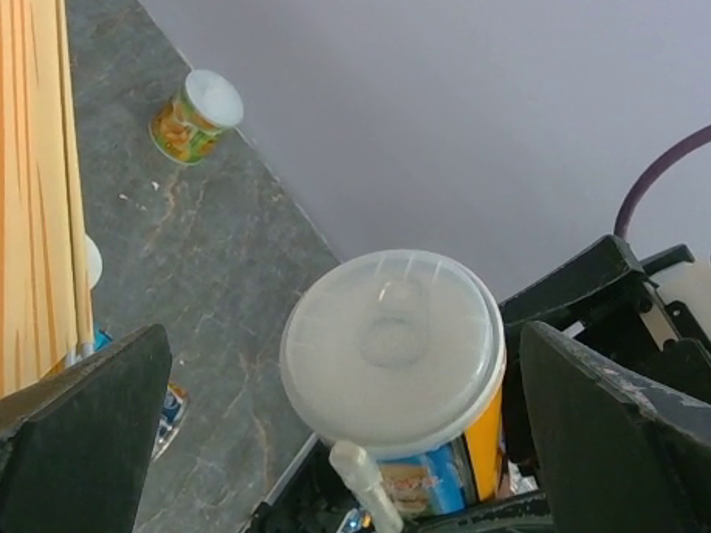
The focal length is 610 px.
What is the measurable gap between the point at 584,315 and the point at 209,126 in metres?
0.503

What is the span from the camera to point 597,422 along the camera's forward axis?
0.098 metres

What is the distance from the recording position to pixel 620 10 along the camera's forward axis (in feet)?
2.019

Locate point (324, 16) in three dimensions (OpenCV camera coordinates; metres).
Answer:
(-0.039, -0.312, 0.744)

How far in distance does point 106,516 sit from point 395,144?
27.88 inches

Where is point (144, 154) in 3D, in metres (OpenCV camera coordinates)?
(-0.237, -0.126, 0.673)

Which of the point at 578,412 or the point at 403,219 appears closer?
the point at 578,412

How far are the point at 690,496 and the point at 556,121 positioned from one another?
2.225 ft

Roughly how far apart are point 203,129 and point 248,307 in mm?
204

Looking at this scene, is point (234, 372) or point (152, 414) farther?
point (234, 372)

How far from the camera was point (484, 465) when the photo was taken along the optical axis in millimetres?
197

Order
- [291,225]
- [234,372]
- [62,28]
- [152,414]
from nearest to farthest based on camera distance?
[152,414]
[62,28]
[234,372]
[291,225]

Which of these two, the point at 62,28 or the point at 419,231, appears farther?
the point at 419,231

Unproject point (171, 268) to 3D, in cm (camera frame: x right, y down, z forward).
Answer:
(-19.2, 0.2, 62.9)

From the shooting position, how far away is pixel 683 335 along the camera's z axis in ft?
0.804

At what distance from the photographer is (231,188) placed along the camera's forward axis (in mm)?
750

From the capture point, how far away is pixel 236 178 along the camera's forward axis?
0.765 metres

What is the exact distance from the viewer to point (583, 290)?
252 mm

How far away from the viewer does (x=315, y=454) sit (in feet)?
2.108

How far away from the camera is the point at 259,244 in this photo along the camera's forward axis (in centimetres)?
74.3

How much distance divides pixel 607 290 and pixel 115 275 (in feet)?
1.534

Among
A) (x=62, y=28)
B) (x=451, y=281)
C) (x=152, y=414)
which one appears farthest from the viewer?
(x=62, y=28)

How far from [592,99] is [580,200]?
12.0 cm
